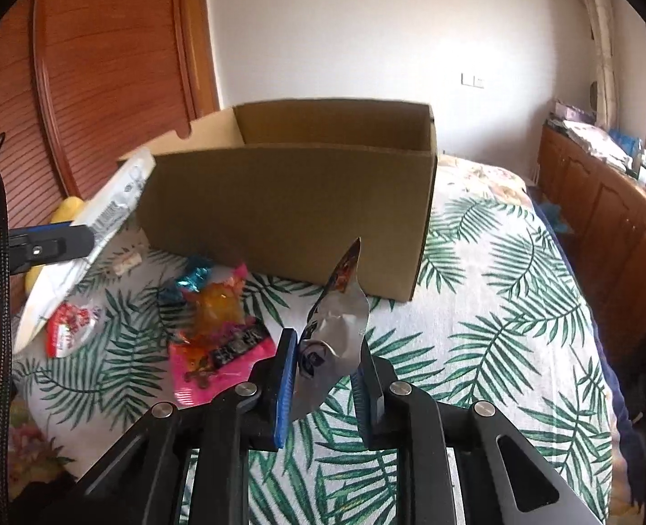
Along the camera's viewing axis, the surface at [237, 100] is 75.1 in out.
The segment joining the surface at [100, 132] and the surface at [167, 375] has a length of 37.3 in.
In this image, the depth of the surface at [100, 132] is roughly 25.2 in.
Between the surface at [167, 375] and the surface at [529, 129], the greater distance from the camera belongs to the surface at [529, 129].
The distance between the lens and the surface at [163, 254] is 11.3 in.
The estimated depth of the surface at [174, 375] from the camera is 6.2 in.
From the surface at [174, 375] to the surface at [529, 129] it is 88.0 in.
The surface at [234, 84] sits 71.6 in from the camera.
